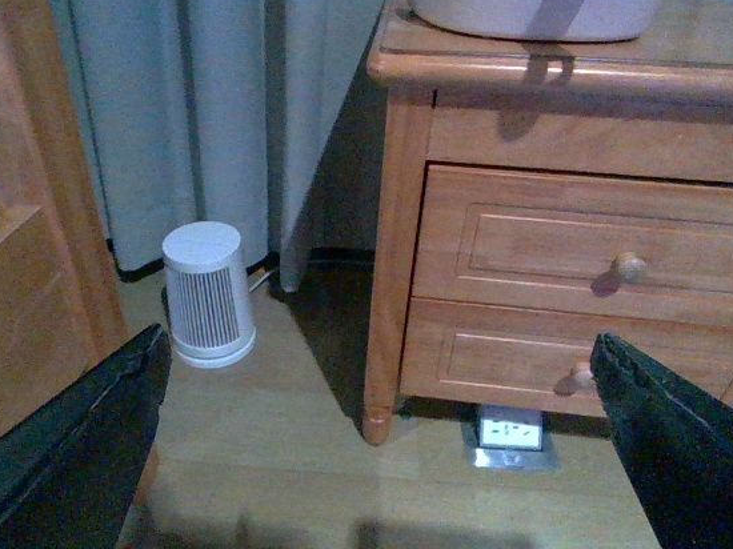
left or right: which way does the small white ribbed cylinder go to reach the floor socket?
1) right
2) left
1
Which direction on screen, down or up, brings the floor socket to the small white ribbed cylinder?
1) down
2) up
2
Is the width of the small white ribbed cylinder under 3 inches?
1) Yes
2) No
2
